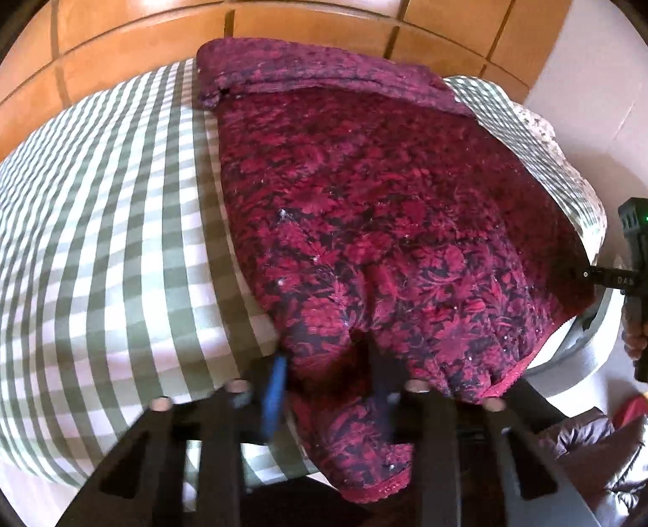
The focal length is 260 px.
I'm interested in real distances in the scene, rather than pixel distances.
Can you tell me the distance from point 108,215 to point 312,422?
196mm

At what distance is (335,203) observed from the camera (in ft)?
0.512

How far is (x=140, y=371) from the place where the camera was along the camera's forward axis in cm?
10.4

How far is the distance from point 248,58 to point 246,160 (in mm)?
184

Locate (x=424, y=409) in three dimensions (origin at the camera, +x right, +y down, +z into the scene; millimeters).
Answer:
(29, 42, 62)

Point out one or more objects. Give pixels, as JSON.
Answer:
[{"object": "white wall", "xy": [603, 97]}, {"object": "wooden panelled wall", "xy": [159, 47]}, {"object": "green-and-white checked bed cover", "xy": [96, 245]}, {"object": "dark puffy jacket", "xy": [603, 457]}]

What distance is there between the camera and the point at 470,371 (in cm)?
11.4

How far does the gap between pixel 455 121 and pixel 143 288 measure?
0.399 m

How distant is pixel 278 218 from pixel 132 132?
0.222 meters

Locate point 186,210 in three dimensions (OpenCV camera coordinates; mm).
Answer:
(-95, -37, 158)

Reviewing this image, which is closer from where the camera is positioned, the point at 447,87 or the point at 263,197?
the point at 263,197

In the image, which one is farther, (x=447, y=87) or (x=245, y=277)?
(x=447, y=87)

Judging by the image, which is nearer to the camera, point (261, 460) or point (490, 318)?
point (261, 460)

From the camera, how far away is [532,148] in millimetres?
433

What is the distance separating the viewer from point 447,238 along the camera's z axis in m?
0.154

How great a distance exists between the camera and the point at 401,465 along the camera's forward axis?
85 mm

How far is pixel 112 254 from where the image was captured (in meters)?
0.132

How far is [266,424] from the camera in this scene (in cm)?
6.7
